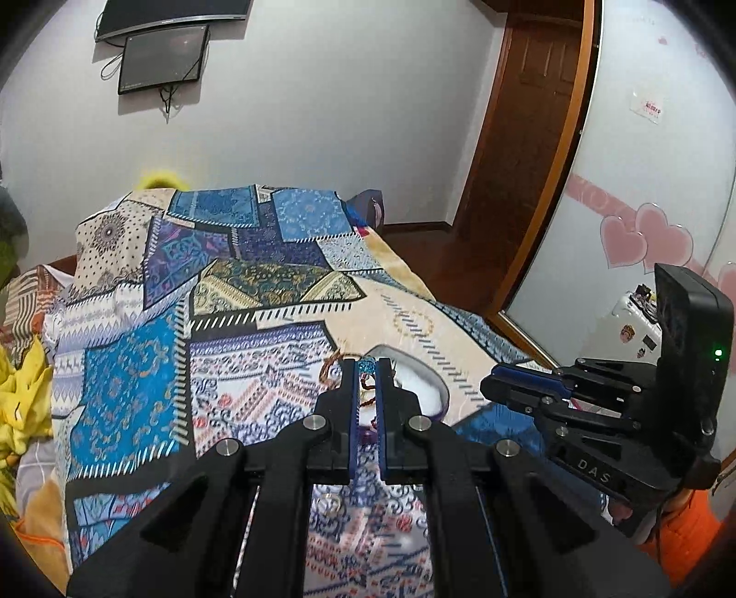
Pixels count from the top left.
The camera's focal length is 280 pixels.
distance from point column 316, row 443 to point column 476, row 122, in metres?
2.302 metres
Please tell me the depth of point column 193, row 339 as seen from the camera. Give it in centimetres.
27.9 centimetres
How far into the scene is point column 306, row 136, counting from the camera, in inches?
50.6 inches
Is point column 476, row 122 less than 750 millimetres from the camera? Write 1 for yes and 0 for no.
0
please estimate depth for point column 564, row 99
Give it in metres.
1.106 metres
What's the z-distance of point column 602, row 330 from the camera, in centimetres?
73.5 centimetres
